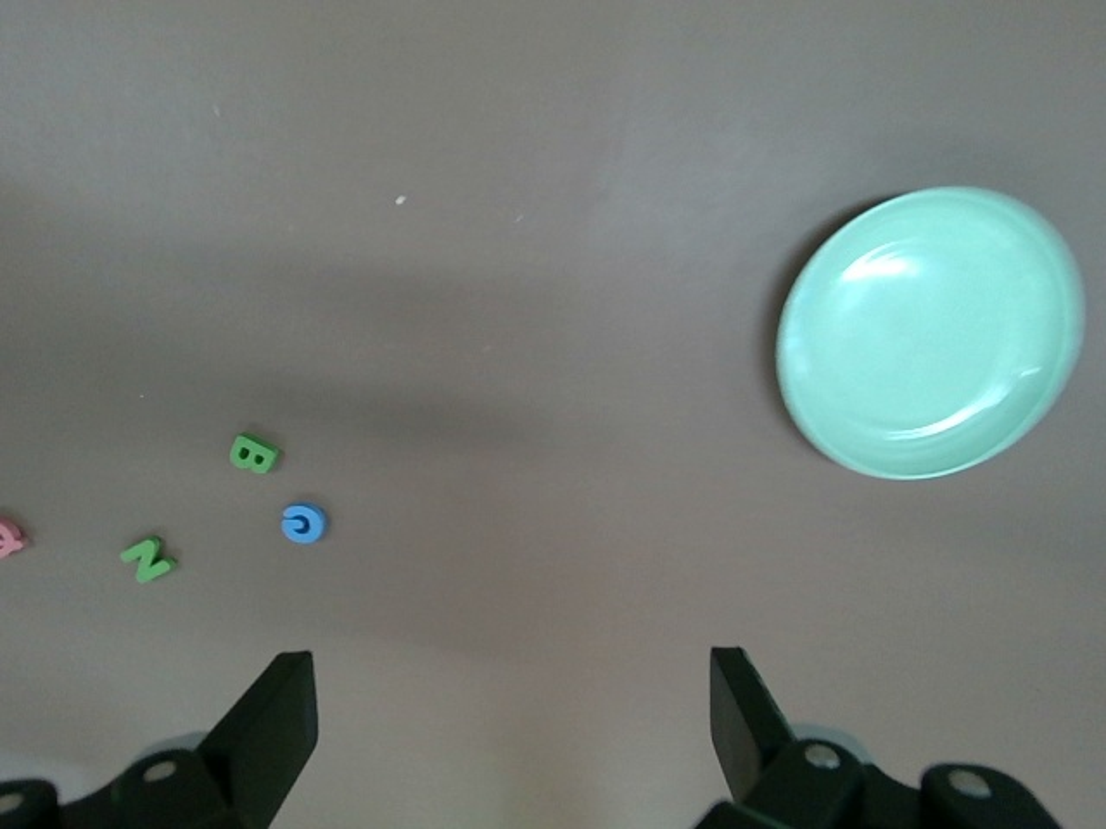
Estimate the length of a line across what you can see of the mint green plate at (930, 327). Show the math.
Physical size ≈ 19.7 cm
Opposite edges: (929, 190), (929, 477)
Apparent size = 477 - 190 = 287 px
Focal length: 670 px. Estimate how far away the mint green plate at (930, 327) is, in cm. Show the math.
Depth = focal length · physical size / apparent size = 670 · 19.7 / 287 = 46.0 cm
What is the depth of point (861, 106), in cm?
43.5
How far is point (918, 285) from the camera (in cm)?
46.1
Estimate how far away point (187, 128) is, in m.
0.447
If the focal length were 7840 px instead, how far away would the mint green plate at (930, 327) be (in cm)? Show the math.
Depth = focal length · physical size / apparent size = 7840 · 19.7 / 287 = 538.1 cm
